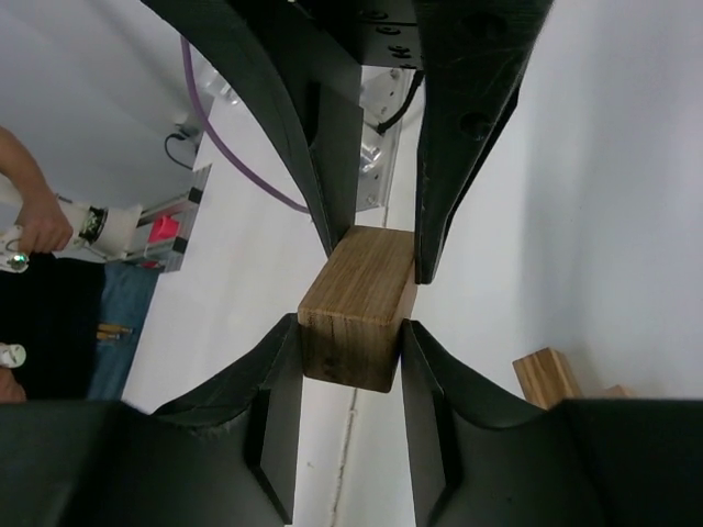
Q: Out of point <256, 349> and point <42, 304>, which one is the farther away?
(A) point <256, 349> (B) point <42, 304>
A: B
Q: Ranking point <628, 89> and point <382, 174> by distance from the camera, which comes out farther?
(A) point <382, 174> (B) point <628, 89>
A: A
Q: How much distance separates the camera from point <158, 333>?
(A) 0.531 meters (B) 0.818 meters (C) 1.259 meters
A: B
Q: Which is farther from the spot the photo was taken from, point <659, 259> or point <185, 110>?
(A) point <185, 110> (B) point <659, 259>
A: A
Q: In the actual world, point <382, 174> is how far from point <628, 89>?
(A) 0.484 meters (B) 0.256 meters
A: B
